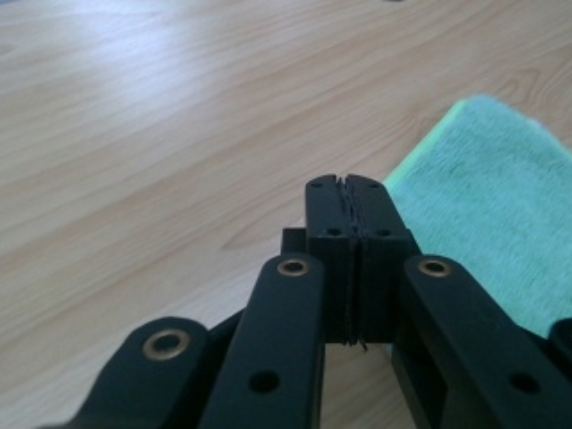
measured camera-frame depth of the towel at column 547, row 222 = 0.193 m
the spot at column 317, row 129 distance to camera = 0.214 m
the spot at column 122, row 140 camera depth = 0.200 m
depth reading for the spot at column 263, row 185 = 0.193 m
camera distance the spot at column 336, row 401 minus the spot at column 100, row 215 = -0.033 m
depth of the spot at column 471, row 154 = 0.207 m
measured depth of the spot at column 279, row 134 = 0.210 m
